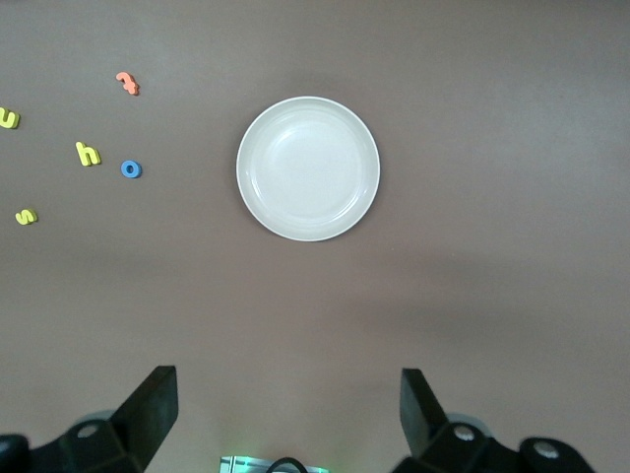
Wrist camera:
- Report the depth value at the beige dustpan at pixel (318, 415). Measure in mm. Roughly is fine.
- The camera can't see the beige dustpan from here.
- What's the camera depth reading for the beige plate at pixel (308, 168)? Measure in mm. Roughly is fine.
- 547 millimetres
